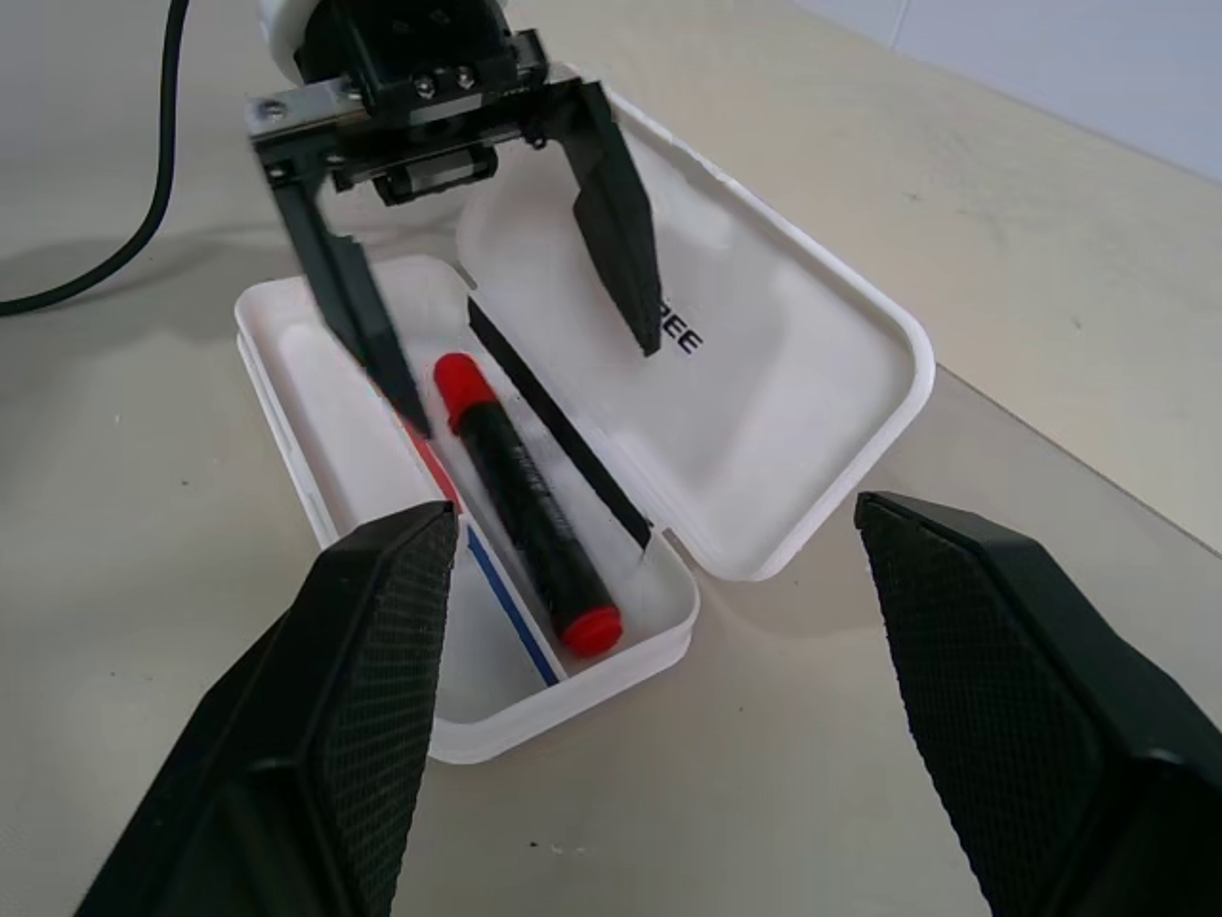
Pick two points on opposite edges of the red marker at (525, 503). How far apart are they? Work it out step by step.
True size ≈ 1.7 cm
Endpoints: (501, 517), (548, 491)
Size in the image = √((548 − 501)² + (517 − 491)²) = 54 px
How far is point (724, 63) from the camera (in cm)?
56.2
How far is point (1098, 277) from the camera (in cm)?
41.2
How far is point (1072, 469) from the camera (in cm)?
30.5
